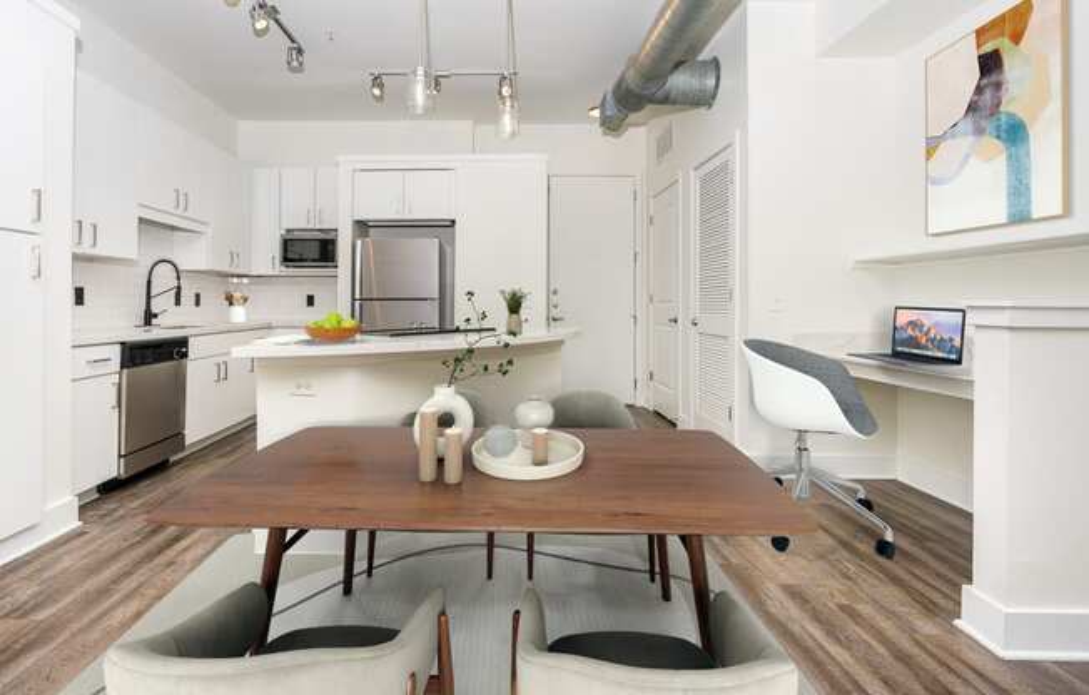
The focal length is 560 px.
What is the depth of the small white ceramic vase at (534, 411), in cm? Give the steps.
Opposite edges: (513, 413), (555, 413)
True size ~ 11.9 cm
Size in the image = 555 - 513 = 42 px
Distance = focal length * true size / size in the image = 560 * 11.9 / 42 = 158.7 cm
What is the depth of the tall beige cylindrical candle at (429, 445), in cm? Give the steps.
Opposite edges: (427, 408), (426, 482)
True size ~ 16.5 cm
Size in the image = sqrt((427 - 426)**2 + (482 - 408)**2) = 74 px
Distance = focal length * true size / size in the image = 560 * 16.5 / 74 = 124.9 cm
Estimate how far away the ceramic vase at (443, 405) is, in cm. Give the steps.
Opposite edges: (441, 384), (441, 458)
True size ~ 19.4 cm
Size in the image = 458 - 384 = 74 px
Distance = focal length * true size / size in the image = 560 * 19.4 / 74 = 146.8 cm
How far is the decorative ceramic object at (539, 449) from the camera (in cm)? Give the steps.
Opposite edges: (539, 427), (539, 465)
True size ~ 9.2 cm
Size in the image = 465 - 427 = 38 px
Distance = focal length * true size / size in the image = 560 * 9.2 / 38 = 135.6 cm
